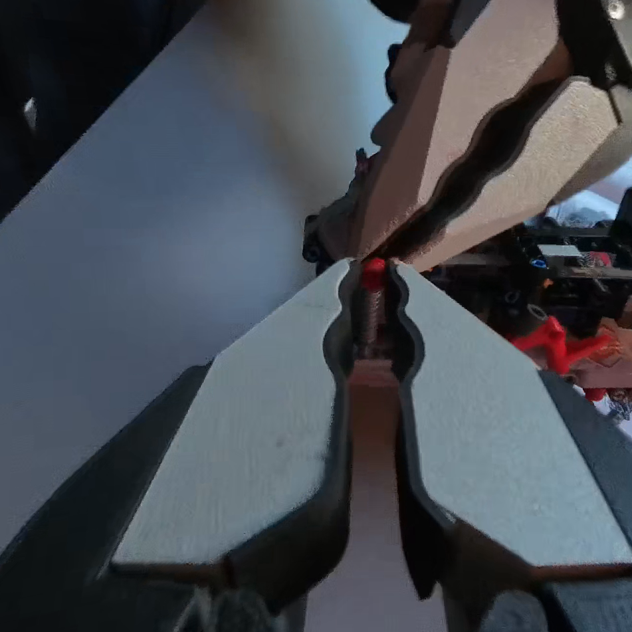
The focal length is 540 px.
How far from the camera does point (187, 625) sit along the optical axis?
61mm

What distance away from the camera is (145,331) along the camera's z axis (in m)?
0.229

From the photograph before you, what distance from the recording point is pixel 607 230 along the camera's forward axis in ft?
0.687

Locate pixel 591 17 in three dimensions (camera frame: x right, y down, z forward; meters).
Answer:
(0.088, -0.095, 0.161)

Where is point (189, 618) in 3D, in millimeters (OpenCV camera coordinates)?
(-13, 33, 61)

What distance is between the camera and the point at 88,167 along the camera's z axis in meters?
0.258

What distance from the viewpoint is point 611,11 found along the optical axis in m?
0.157

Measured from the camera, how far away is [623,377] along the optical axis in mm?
201

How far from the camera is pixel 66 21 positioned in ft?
0.848

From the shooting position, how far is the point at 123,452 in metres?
0.082

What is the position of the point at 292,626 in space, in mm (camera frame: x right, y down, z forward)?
(-7, 108, 188)

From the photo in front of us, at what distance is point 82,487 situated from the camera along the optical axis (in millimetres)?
77
